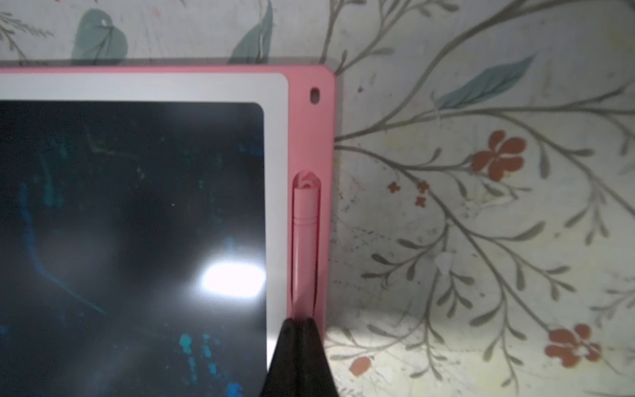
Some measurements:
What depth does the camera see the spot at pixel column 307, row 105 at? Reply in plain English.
The spot at pixel column 307, row 105 appears at a camera distance of 3.2 inches.
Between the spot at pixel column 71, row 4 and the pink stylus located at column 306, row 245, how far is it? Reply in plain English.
The segment joining the pink stylus located at column 306, row 245 and the spot at pixel column 71, row 4 has a length of 4.6 inches.
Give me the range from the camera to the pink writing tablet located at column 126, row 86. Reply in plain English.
From where the picture was taken, the pink writing tablet located at column 126, row 86 is about 3.2 inches away.
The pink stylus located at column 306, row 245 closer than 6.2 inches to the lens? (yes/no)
Yes.
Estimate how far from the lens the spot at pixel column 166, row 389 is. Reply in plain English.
The camera is separated from the spot at pixel column 166, row 389 by 4.4 inches.
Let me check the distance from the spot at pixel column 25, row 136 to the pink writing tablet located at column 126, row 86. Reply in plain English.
Measured in 3D, the distance from the spot at pixel column 25, row 136 to the pink writing tablet located at column 126, row 86 is 1.9 inches.
